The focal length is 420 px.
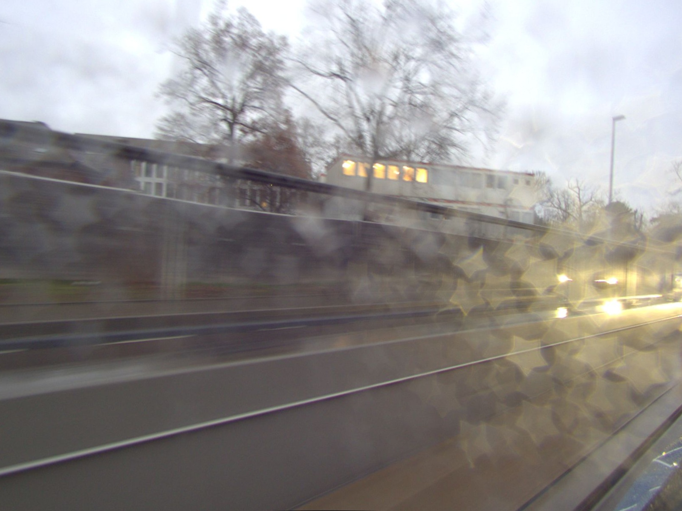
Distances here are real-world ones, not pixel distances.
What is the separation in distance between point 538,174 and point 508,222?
491cm

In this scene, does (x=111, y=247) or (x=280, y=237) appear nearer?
(x=111, y=247)

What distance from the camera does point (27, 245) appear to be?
8.49 meters

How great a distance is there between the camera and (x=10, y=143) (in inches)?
1207

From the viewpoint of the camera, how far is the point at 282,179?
1455 inches

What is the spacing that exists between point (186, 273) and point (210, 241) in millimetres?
1047

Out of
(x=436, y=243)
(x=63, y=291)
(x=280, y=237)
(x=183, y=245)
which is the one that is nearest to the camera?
(x=63, y=291)

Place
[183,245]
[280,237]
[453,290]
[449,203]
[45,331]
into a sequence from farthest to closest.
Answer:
[449,203] > [453,290] > [280,237] > [183,245] > [45,331]

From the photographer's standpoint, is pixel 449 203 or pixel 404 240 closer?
pixel 404 240

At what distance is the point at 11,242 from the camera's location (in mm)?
8312

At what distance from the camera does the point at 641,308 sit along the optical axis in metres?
6.83

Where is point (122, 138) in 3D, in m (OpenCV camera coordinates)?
(-0.99, -0.51, 1.88)

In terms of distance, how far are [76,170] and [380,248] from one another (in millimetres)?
25838

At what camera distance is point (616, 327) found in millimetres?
6076

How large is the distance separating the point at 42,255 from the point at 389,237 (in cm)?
1072

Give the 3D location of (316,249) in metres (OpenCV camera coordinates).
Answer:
(-0.80, -0.19, 13.46)

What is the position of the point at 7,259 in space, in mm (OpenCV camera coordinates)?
(-6682, 77, 8271)

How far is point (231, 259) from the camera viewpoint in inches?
454

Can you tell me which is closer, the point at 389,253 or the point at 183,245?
the point at 183,245

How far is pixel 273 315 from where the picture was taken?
856 centimetres

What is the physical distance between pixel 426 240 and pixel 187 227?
32.4ft

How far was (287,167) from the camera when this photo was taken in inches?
1595

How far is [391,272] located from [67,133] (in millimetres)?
14452
